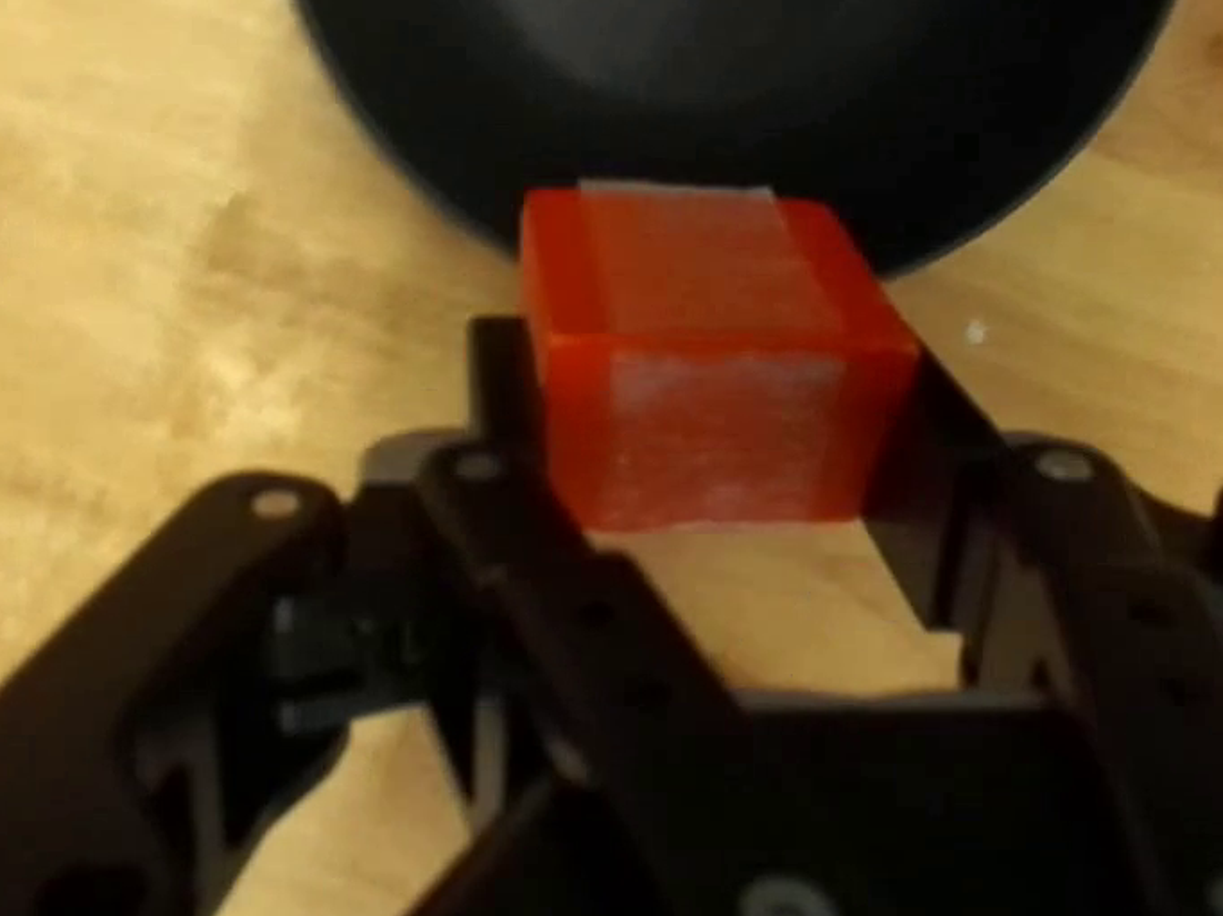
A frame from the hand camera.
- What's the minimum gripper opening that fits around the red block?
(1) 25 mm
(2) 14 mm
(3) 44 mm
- (3)
